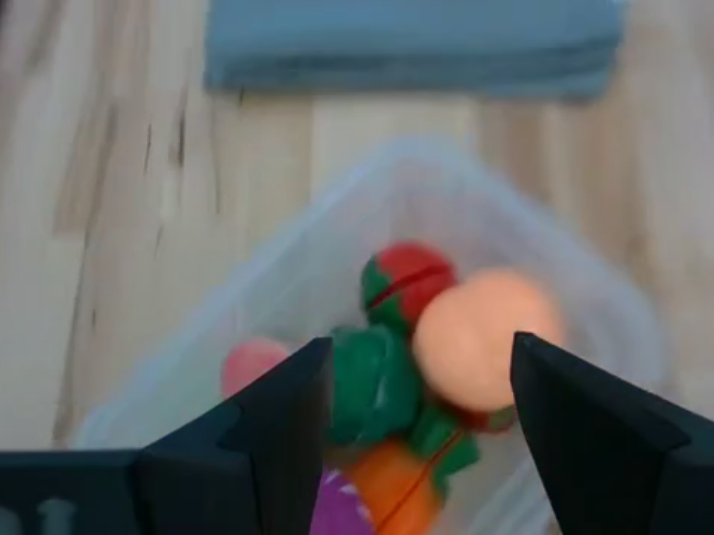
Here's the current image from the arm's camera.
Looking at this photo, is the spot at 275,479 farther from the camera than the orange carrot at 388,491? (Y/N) N.
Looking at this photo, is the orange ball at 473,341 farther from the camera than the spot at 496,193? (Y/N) N.
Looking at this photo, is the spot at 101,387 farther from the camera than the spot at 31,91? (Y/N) N.
